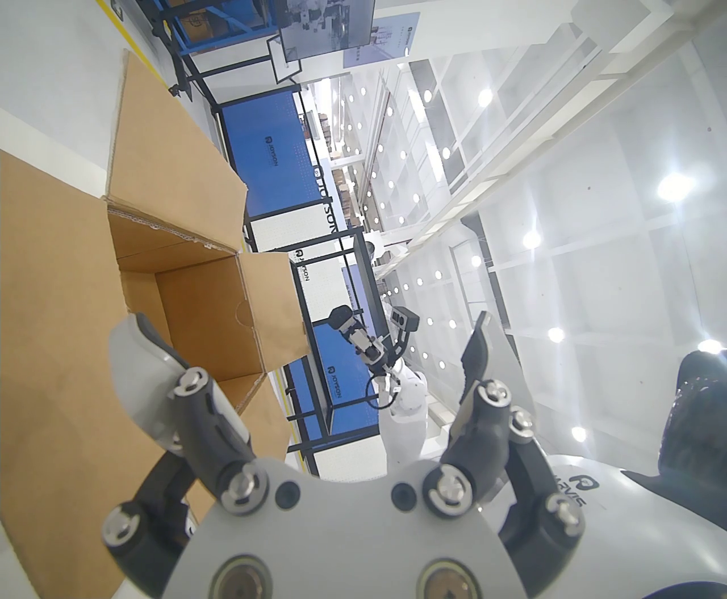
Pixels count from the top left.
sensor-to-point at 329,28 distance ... 2.12 meters
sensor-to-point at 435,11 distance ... 2.56 meters
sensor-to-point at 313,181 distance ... 3.19 meters
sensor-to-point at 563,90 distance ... 3.15 meters
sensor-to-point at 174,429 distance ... 0.08 meters
